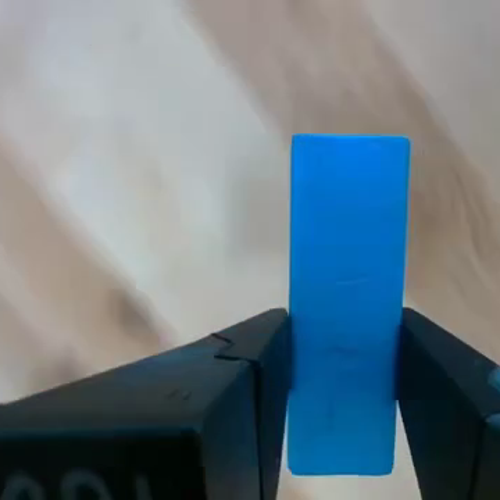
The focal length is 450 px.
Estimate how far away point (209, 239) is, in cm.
17.0
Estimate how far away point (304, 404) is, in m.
0.097
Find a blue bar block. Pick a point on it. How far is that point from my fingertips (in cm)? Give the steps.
Where the fingertips would meet: at (337, 333), depth ≈ 11.0 cm
Blue bar block: at (350, 278), depth ≈ 9.3 cm
Forward = object depth - fingertip depth = 9.3 - 11.0 = -1.7 cm
Right of the fingertips ≈ 0.1 cm
Down from the fingertips ≈ -1.4 cm
Distance = sqrt(forward^2 + right^2 + down^2) = sqrt((-1.7)^2 + 0.1^2 + (-1.4)^2) = 2.2 cm
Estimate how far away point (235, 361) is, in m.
0.066
